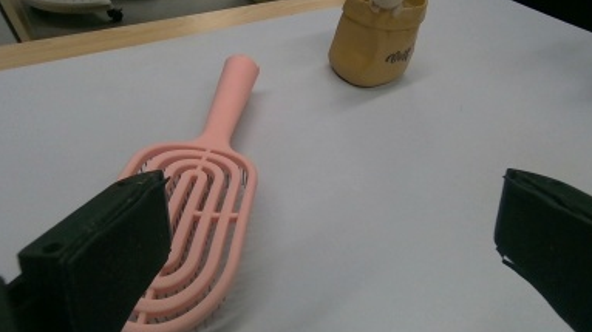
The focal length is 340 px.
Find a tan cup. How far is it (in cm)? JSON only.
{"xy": [373, 44], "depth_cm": 30.2}
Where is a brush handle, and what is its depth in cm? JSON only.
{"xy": [240, 70], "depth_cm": 27.2}
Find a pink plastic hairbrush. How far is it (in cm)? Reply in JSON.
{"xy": [210, 173], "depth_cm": 20.1}
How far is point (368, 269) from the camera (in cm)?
19.5
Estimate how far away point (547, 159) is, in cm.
28.1
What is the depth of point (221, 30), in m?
0.394
